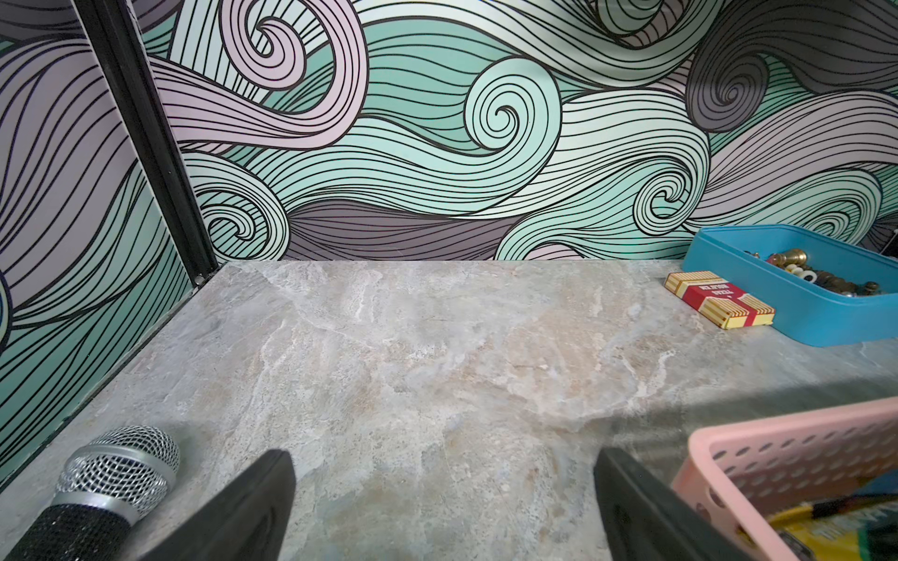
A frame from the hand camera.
In the direction the gripper is pointing, how far off is the small red-and-cream card box near <715, 297>? Measure in centimeters. Round it. Say it as you would aloud.
twenty-eight centimetres
In the direction the gripper is pointing, how far off is the shallow pink perforated plastic basket near <759, 466>? Measure in centimeters. Round it. Say it as you would aloud.
five centimetres
which way to nudge the arm for the small red-and-cream card box near <715, 297>, left or right
right
